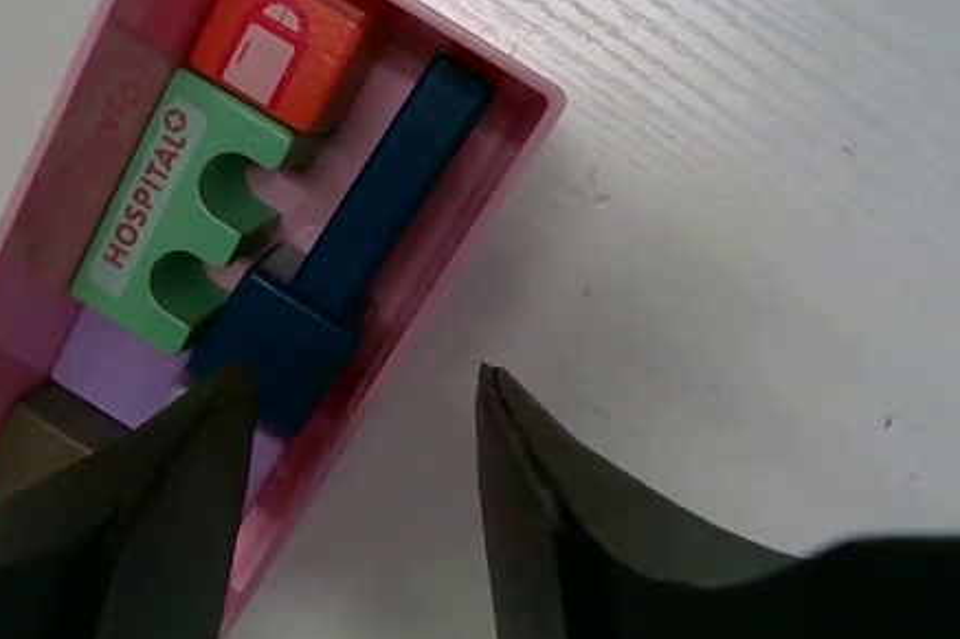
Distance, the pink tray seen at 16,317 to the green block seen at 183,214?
approximately 40 millimeters
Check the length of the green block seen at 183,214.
approximately 57 millimeters
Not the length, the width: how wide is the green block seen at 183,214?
approximately 31 millimeters
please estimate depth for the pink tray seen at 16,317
approximately 178 millimeters
